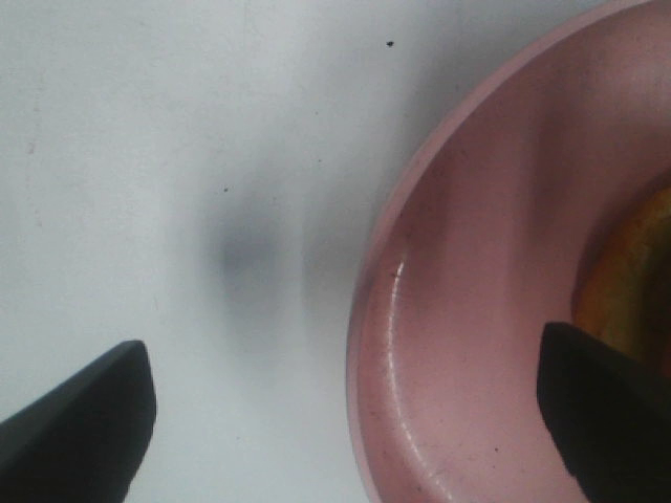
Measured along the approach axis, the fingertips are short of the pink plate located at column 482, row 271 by 0.046 m.
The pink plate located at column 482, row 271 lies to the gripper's right.
